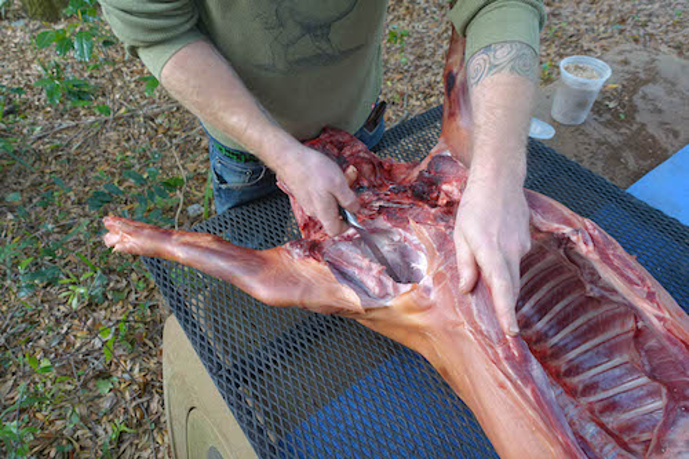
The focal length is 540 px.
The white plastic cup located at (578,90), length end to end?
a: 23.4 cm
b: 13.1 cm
b
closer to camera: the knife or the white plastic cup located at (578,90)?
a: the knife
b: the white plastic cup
a
